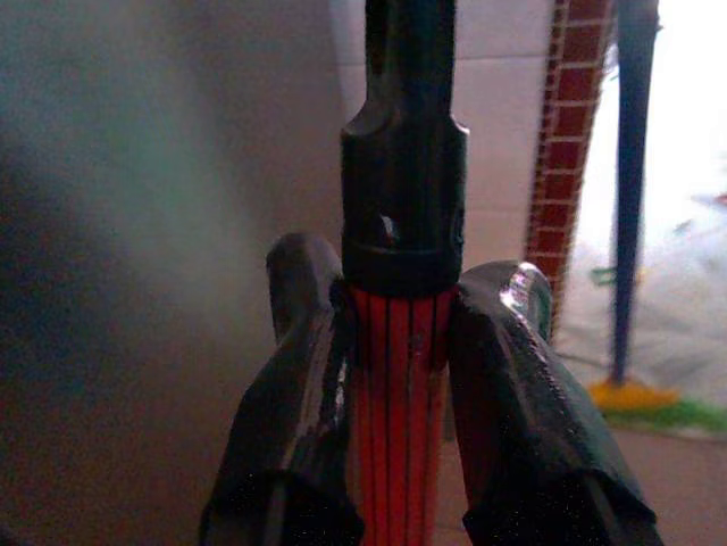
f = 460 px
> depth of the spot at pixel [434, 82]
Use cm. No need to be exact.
7
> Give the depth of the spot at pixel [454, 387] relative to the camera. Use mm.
85
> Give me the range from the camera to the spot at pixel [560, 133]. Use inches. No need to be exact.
25
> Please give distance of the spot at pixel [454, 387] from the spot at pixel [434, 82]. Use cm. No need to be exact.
5
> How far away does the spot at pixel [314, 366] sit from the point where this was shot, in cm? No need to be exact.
7
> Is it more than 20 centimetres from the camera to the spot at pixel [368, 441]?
no
